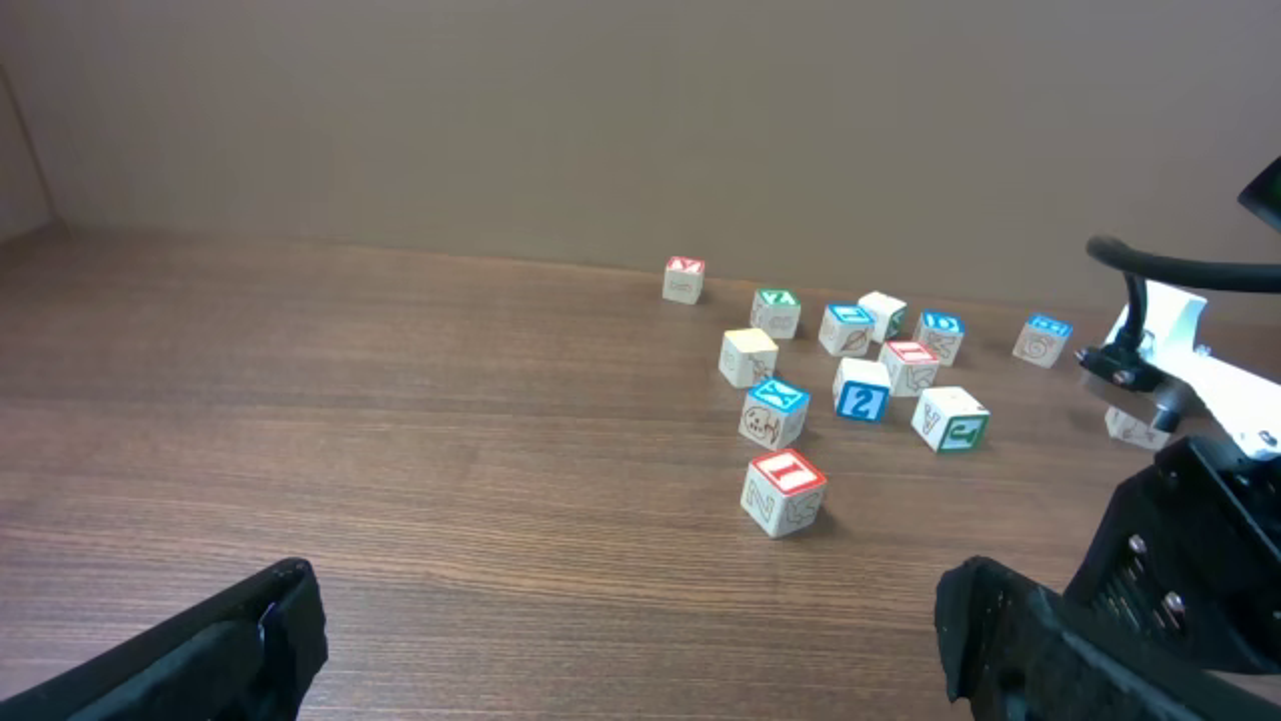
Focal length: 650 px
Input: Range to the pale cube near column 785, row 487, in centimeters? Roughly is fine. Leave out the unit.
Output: 33
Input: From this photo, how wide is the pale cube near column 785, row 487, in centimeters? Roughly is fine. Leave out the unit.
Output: 5
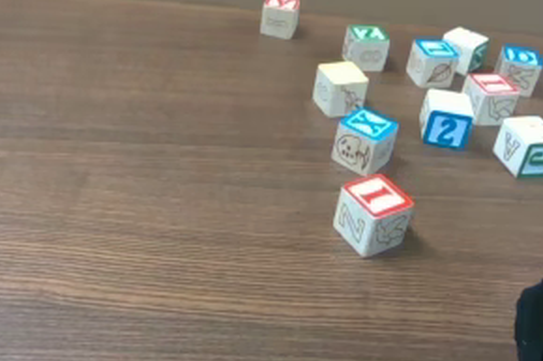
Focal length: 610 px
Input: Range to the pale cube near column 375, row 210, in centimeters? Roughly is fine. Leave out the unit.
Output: 33
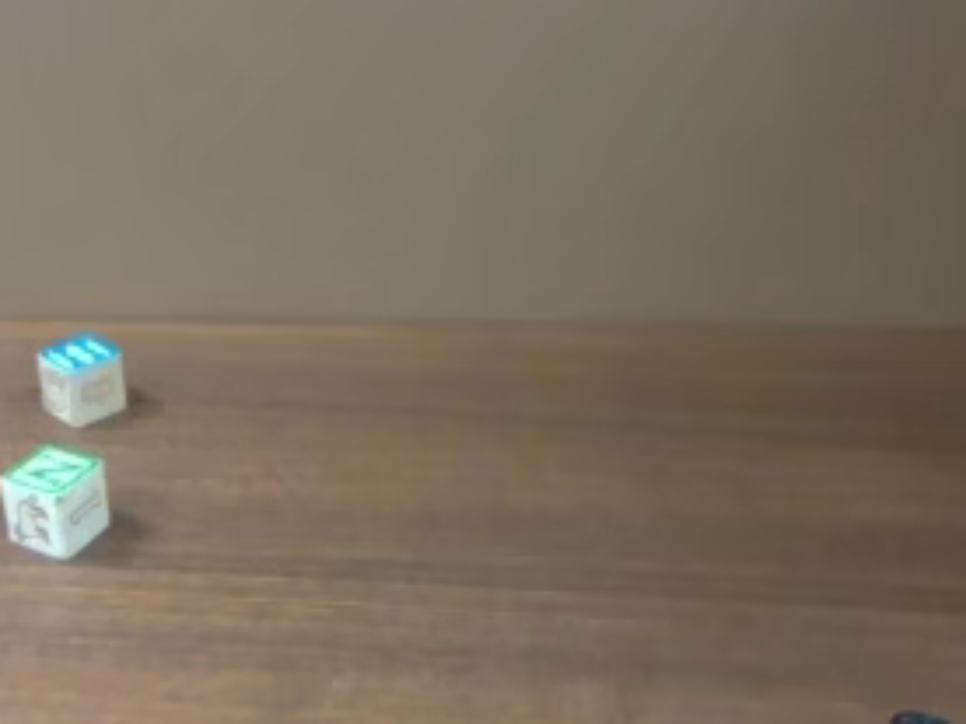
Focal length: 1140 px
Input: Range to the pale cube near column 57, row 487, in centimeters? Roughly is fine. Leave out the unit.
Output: 42
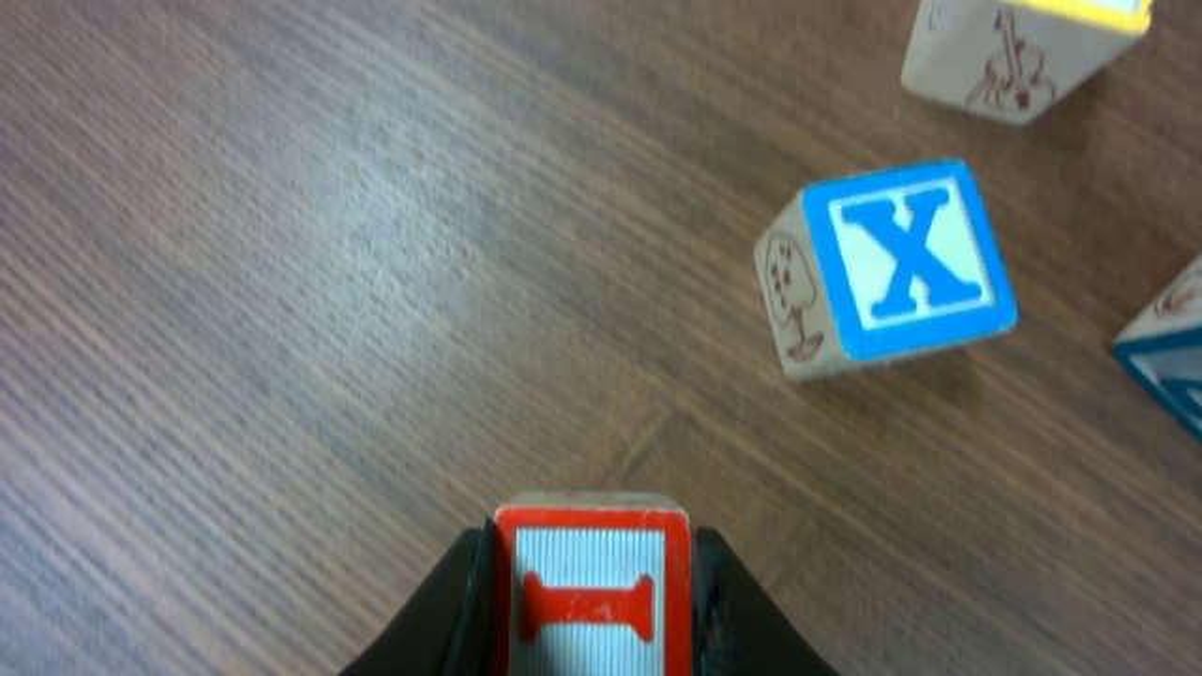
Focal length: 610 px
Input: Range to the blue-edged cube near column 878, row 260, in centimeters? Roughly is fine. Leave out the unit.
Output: 10
